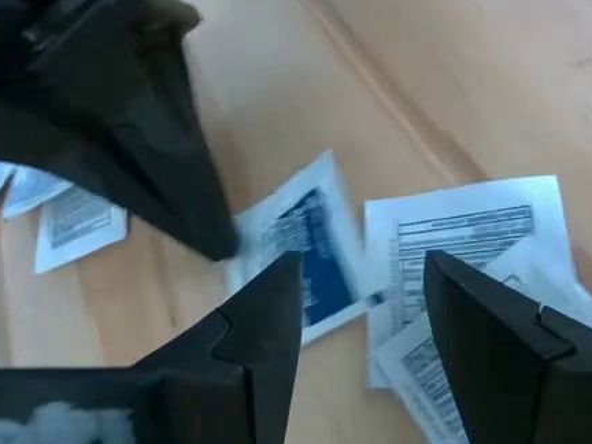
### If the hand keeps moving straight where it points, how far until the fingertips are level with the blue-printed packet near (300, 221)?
approximately 3.2 cm

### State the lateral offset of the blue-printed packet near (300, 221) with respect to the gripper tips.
2.0 cm left

